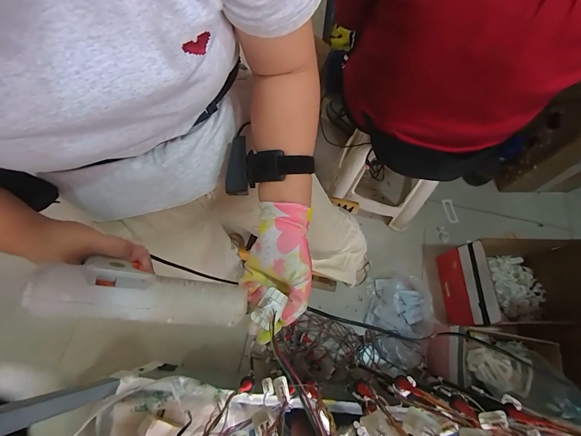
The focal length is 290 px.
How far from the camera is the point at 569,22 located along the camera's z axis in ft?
1.17

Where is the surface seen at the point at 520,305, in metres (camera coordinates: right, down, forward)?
(0.850, 0.324, 1.069)

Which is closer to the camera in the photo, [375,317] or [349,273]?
[349,273]

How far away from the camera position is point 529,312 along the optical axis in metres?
1.06

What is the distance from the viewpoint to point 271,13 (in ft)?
0.73

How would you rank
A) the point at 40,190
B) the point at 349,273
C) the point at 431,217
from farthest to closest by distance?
the point at 431,217 > the point at 349,273 > the point at 40,190

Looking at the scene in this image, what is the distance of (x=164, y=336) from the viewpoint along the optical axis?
3.483ft

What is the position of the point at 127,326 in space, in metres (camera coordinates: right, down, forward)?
(-0.580, 0.384, 1.029)

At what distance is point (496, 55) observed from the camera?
0.41 meters

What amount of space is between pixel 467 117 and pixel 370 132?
0.24 metres

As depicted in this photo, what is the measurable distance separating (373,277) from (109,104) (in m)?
1.06

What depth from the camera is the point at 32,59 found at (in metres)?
0.18

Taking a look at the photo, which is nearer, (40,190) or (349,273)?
(40,190)

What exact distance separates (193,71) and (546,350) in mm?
1171

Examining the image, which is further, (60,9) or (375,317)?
(375,317)

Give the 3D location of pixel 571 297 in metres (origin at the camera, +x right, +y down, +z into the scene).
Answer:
(0.977, 0.275, 1.007)

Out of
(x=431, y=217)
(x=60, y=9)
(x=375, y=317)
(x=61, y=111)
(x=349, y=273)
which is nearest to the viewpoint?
(x=60, y=9)

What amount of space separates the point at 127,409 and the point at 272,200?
2.035 ft

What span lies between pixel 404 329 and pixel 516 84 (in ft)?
2.79

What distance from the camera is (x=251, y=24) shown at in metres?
0.23

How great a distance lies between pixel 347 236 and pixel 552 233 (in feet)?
3.63

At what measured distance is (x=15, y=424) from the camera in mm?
391

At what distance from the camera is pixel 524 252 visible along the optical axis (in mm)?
1141
